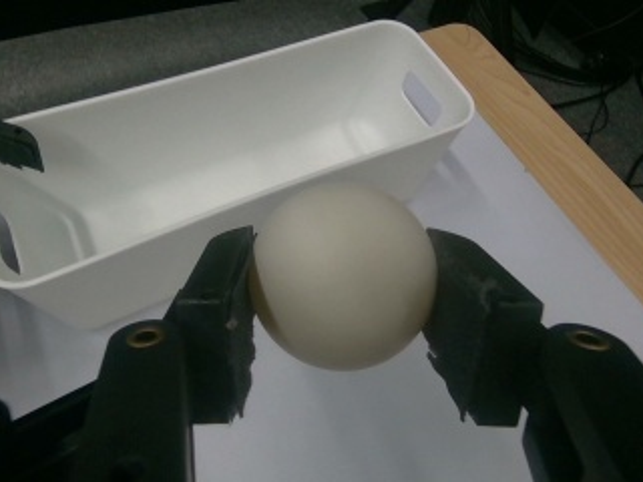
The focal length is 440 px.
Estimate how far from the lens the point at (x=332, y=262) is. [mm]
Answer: ~81 mm
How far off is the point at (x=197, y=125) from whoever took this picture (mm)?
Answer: ~283 mm
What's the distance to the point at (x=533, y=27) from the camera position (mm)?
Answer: ~1253 mm
